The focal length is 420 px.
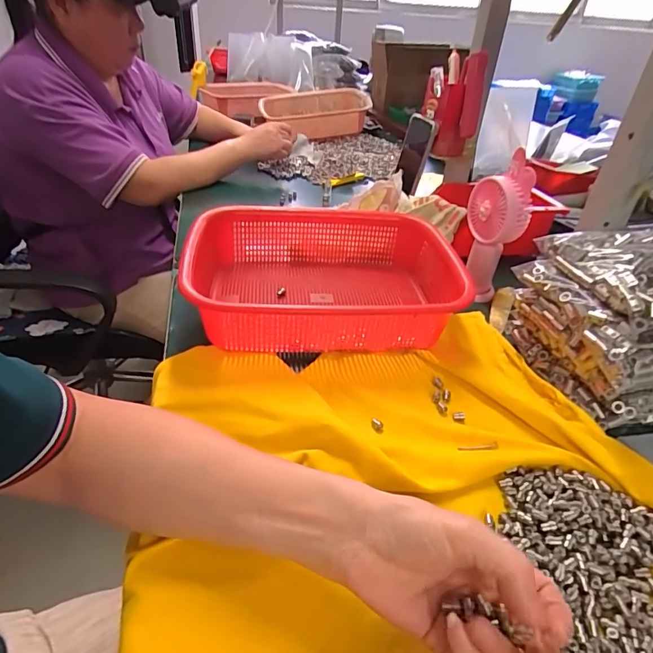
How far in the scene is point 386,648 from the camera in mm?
236

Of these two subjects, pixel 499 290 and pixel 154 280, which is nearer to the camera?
pixel 499 290

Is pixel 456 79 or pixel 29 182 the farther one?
pixel 29 182

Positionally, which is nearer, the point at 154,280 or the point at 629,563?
the point at 629,563

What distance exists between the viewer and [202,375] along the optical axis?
391 mm

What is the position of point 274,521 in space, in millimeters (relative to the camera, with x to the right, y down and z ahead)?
(-29, 111, 242)

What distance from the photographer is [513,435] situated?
35.5 cm

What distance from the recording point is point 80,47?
2.321 ft

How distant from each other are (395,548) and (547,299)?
11.57 inches

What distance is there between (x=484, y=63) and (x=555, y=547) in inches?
21.73

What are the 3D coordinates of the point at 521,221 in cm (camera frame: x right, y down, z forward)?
(21.6, -11.6, 46.8)

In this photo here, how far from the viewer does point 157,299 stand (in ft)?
2.95

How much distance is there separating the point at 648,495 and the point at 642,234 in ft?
0.74

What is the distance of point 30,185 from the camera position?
770 millimetres

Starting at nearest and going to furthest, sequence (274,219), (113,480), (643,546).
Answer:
(113,480), (643,546), (274,219)

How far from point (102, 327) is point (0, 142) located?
37.5cm

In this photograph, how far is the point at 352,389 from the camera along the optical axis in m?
0.39

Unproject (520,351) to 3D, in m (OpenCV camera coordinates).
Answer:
(0.206, 0.027, 0.451)

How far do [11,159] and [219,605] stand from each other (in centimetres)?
83.2

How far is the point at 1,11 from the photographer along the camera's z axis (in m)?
0.69

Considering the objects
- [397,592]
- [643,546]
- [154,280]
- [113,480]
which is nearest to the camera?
[397,592]

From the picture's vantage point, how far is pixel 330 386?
0.39 metres

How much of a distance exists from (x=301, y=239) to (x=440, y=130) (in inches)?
10.58
